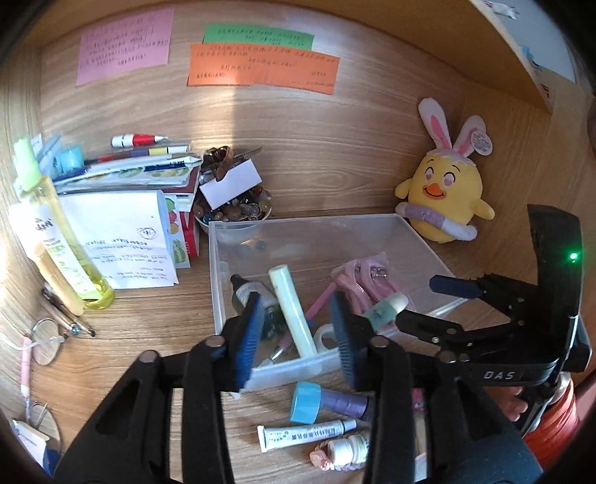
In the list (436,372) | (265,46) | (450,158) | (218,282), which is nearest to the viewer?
(436,372)

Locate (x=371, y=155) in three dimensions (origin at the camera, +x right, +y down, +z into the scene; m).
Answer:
(0.134, -0.157, 0.385)

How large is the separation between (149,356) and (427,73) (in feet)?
1.693

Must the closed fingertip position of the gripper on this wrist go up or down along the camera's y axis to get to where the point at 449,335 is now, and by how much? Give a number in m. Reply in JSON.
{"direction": "down", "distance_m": 0.027}

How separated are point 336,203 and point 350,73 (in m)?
0.241

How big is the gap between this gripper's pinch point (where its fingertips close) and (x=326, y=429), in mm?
127

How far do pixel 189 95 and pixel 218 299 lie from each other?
0.854ft

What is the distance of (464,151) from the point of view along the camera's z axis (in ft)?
1.075

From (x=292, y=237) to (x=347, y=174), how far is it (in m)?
0.193

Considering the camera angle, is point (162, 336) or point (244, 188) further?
point (244, 188)

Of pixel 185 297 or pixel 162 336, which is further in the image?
pixel 185 297

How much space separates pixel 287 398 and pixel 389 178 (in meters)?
0.426

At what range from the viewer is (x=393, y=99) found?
0.319 meters

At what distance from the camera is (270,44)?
0.713 feet

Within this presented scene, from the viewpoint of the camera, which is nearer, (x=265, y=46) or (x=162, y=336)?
(x=162, y=336)

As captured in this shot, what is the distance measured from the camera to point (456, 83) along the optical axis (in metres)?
0.309

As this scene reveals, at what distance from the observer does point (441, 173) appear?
0.335 m

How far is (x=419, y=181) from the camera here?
0.382 m

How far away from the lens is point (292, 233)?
27.2 cm

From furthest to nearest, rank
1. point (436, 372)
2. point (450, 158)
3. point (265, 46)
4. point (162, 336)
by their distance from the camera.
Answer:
point (450, 158) > point (265, 46) > point (162, 336) > point (436, 372)

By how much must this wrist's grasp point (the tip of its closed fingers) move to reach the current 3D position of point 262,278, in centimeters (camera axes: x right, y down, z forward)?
(-4.4, 1.2, 14.8)

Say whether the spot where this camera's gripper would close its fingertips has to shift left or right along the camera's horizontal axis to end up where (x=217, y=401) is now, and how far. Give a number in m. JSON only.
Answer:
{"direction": "left", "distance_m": 0.023}

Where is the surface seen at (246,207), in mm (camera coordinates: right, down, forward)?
(-66, -43, 284)

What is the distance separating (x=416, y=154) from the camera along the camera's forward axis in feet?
1.344

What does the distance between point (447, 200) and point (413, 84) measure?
8.69 inches

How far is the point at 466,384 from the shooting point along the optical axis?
0.049 metres

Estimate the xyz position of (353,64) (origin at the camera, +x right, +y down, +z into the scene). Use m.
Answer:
(0.085, -0.268, 0.264)
